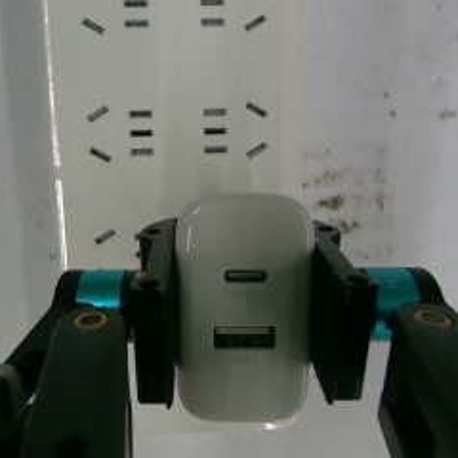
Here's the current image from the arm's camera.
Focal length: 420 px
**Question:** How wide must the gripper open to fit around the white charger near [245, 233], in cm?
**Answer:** Around 2.8 centimetres

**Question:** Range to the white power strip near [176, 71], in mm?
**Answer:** Around 138 millimetres

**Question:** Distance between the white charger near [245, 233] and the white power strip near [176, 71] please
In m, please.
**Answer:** Around 0.074 metres

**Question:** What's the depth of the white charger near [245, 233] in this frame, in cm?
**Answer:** Around 9.0 centimetres

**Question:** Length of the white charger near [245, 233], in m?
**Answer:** Around 0.052 metres

